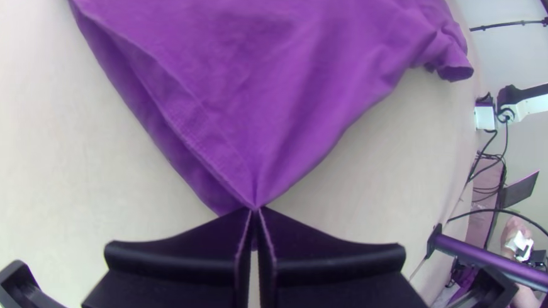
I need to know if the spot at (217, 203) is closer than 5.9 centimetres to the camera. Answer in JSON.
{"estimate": false}

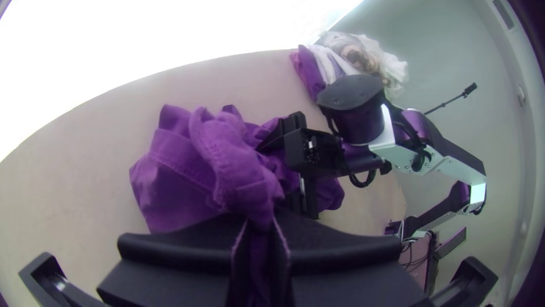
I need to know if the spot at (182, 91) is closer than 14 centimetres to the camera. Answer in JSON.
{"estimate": false}

